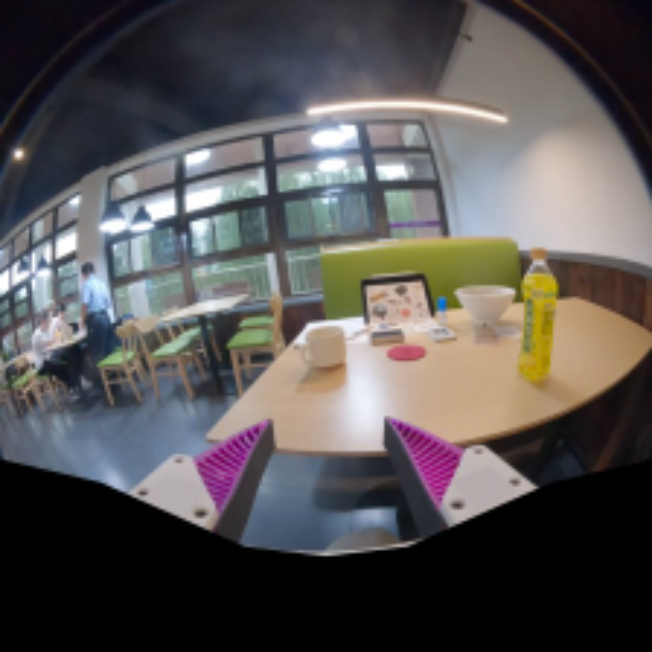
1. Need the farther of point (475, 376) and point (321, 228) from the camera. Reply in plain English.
Between point (475, 376) and point (321, 228), the more distant from the lens is point (321, 228).
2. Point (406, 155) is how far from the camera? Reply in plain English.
Point (406, 155) appears at a camera distance of 2.70 meters.
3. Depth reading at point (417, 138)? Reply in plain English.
The depth of point (417, 138) is 2.61 meters.
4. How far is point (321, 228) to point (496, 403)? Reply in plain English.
Taking depth into account, point (321, 228) and point (496, 403) are 3.04 meters apart.
